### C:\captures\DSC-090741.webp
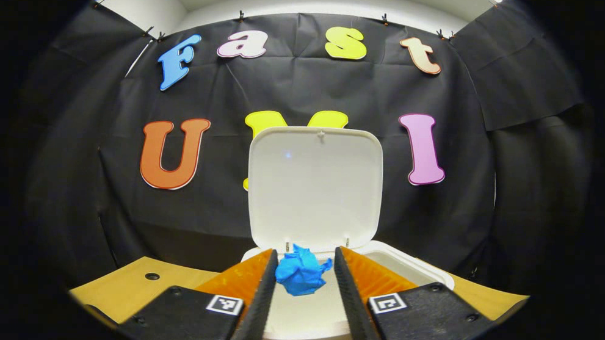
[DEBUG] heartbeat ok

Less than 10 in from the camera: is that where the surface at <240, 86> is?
No

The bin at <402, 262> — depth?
7.1 in from the camera.

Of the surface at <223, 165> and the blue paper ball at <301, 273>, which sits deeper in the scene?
The surface at <223, 165> is deeper.

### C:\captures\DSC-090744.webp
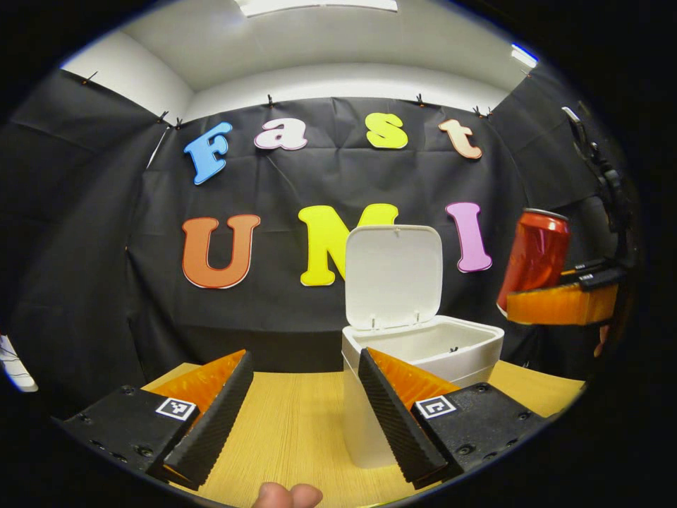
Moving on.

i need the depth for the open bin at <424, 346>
About 13.7 in from the camera.

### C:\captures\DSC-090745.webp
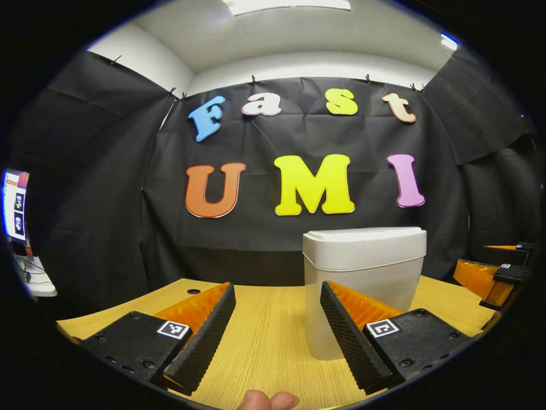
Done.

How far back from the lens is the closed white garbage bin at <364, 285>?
Roughly 7.7 in.

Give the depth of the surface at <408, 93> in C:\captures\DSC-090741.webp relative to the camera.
24.3 in from the camera.

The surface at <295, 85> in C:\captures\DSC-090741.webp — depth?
Roughly 24.2 in.

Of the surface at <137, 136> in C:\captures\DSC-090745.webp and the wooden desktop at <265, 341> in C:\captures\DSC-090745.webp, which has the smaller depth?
Should be the wooden desktop at <265, 341> in C:\captures\DSC-090745.webp.

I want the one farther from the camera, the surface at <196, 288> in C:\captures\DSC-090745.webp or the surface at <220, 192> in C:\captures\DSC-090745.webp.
The surface at <220, 192> in C:\captures\DSC-090745.webp is the farther one.

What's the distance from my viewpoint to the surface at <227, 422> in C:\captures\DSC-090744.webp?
Depth: 2.7 in.

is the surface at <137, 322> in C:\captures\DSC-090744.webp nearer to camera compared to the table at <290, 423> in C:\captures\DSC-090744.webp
No

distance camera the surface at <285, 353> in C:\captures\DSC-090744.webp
I'd say 24.0 in.

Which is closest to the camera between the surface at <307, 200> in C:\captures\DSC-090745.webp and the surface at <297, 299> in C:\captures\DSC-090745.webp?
The surface at <297, 299> in C:\captures\DSC-090745.webp is nearer the lens.

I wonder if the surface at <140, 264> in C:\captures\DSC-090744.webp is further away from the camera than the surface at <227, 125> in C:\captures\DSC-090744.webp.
No

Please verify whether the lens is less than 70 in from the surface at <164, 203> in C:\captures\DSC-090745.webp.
Yes

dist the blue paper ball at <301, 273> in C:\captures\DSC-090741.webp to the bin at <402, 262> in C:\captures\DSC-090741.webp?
About 5.3 in.

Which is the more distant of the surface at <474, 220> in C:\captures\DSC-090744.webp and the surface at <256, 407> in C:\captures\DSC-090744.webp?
The surface at <474, 220> in C:\captures\DSC-090744.webp lies farther out.

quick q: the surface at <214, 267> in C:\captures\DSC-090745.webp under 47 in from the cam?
Yes

